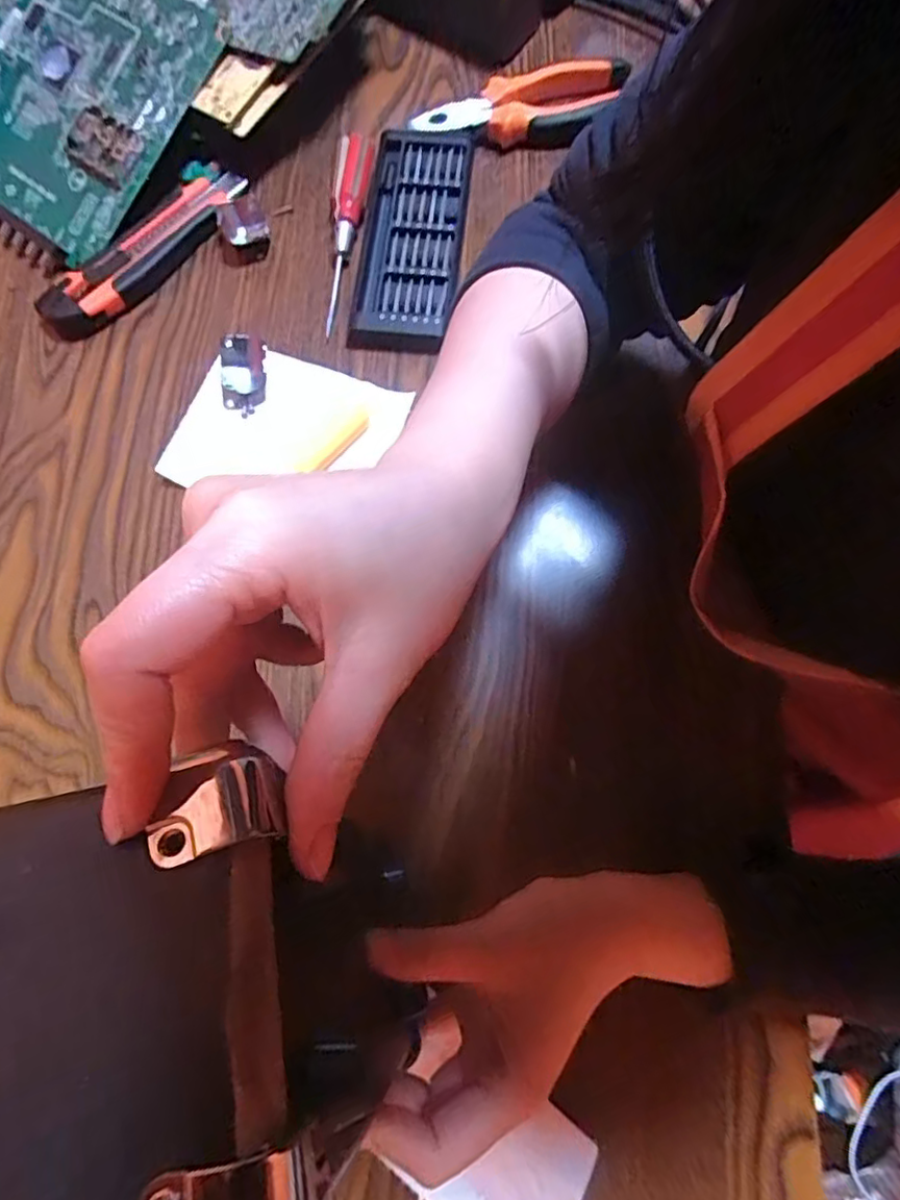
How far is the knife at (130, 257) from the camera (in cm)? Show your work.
Opposite edges: (47, 330), (245, 179)
Physical span parallel to the image plane ≈ 17.1 cm
Span in the image = sqrt((245 - 47)^2 + (330 - 179)^2) = 249 px
Focal length ≈ 620 px
Depth = focal length * physical span / span in the image = 620 * 17.1 / 249 = 42.6 cm
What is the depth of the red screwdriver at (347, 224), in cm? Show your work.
Opposite edges: (360, 132), (326, 338)
Physical span parallel to the image plane ≈ 14.1 cm
Span in the image = sqrt((360 - 326)^2 + (338 - 132)^2) = 209 px
Depth = focal length * physical span / span in the image = 620 * 14.1 / 209 = 41.8 cm
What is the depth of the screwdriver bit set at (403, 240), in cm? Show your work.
Opposite edges: (431, 132), (396, 349)
Physical span parallel to the image plane ≈ 14.9 cm
Span in the image = sqrt((431 - 396)^2 + (349 - 132)^2) = 220 px
Depth = focal length * physical span / span in the image = 620 * 14.9 / 220 = 42.0 cm
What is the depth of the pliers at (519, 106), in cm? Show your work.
Opposite edges: (408, 127), (625, 81)
Physical span parallel to the image plane ≈ 16.0 cm
Span in the image = sqrt((625 - 408)^2 + (127 - 81)^2) = 222 px
Depth = focal length * physical span / span in the image = 620 * 16.0 / 222 = 44.7 cm
